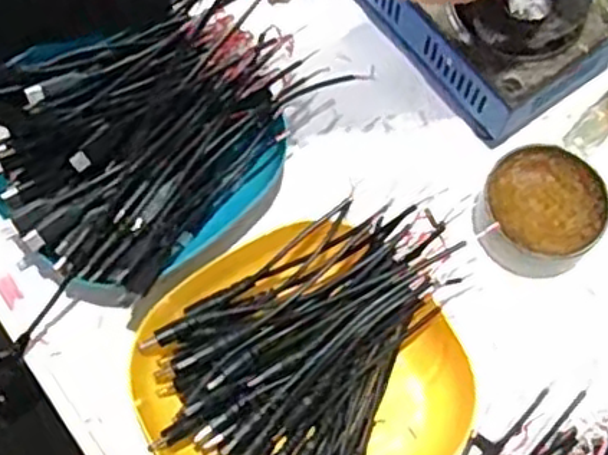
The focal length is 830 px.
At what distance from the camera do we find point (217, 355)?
1.249 feet

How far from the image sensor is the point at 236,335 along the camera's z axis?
0.382 metres

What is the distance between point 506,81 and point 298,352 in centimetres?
17.5

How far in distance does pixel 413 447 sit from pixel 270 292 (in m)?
0.099

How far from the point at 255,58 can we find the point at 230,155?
0.166 feet

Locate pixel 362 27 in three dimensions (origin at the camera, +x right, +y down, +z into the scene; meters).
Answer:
(0.034, -0.115, 0.485)

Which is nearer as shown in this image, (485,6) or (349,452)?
(349,452)

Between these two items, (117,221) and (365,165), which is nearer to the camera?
(117,221)

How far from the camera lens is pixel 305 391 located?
1.233ft

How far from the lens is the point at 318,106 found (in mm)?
463

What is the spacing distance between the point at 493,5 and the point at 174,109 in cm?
17.4

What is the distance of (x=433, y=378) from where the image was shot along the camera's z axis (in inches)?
15.67

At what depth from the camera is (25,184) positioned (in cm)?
39.6

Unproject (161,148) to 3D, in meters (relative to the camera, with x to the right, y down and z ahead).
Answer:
(-0.068, -0.038, 0.409)

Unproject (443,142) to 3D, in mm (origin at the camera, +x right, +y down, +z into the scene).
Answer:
(77, -47, 459)

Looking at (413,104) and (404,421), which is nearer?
(404,421)

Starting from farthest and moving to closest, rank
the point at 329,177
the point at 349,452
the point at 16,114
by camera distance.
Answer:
the point at 329,177
the point at 16,114
the point at 349,452

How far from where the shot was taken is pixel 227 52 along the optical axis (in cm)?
42.2

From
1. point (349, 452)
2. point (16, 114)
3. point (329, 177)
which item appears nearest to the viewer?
point (349, 452)

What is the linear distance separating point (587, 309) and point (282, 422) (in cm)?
16.8

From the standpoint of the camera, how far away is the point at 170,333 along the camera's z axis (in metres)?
0.382

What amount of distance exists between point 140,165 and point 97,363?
9.8 centimetres

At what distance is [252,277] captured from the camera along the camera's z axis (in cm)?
39.9
